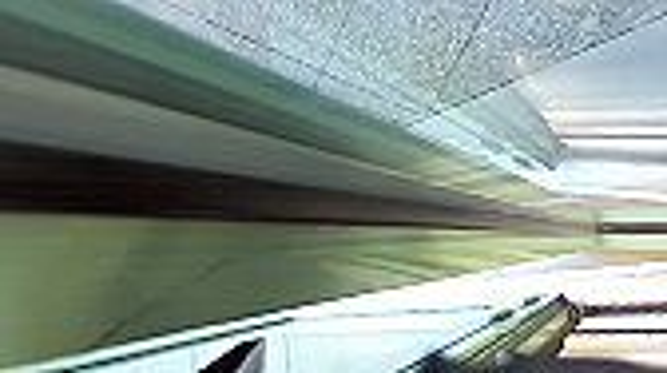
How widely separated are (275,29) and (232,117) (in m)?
1.11

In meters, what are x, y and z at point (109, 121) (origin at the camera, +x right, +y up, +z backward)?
(-0.087, 0.026, -0.139)

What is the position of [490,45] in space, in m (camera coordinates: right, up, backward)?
(0.423, 0.377, -0.954)

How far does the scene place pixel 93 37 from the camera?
0.468 ft

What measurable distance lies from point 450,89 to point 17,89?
112.4 cm

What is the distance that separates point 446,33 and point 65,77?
3.325ft

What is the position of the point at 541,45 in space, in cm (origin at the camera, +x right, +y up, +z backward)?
(52.6, 35.4, -89.5)

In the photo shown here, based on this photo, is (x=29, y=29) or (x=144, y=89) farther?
(x=144, y=89)

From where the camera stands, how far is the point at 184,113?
0.17m

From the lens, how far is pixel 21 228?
114 millimetres

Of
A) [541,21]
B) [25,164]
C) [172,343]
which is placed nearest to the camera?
[25,164]

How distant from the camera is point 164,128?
0.15 meters

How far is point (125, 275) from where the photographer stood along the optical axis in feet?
0.44

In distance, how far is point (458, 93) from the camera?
1.11m

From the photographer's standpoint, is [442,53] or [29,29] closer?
[29,29]

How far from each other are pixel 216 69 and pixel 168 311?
113 mm

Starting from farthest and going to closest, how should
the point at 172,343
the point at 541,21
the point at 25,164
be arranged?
the point at 541,21 → the point at 172,343 → the point at 25,164

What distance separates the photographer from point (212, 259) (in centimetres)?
16.1

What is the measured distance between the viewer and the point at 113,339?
128 millimetres

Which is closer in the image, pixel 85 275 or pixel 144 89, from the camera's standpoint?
pixel 85 275

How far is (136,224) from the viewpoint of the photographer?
0.14m

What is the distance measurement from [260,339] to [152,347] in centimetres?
4.5

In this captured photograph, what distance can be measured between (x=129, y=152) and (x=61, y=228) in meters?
0.04
